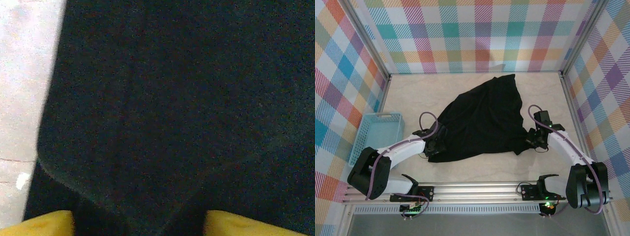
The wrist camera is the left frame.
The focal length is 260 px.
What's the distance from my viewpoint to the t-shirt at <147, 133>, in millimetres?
93 millimetres
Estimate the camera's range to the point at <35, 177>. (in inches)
3.5 inches
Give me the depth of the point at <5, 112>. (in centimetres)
8.5 centimetres
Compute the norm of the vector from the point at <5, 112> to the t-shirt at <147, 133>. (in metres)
0.050 metres
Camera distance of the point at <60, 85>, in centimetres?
8.6 centimetres
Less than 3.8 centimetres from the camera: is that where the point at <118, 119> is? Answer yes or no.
no
